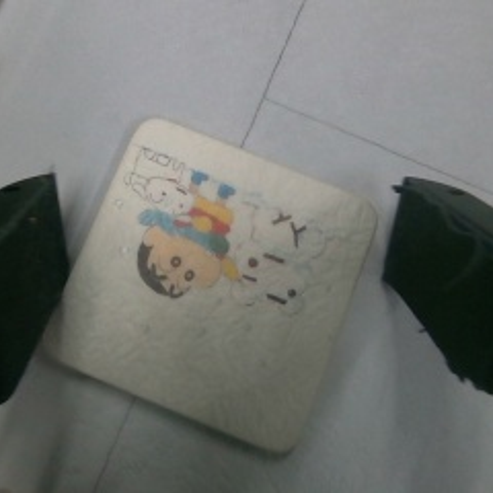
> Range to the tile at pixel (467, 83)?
around 107 millimetres
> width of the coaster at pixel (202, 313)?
around 56 millimetres
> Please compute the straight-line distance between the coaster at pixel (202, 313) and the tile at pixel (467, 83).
around 85 millimetres
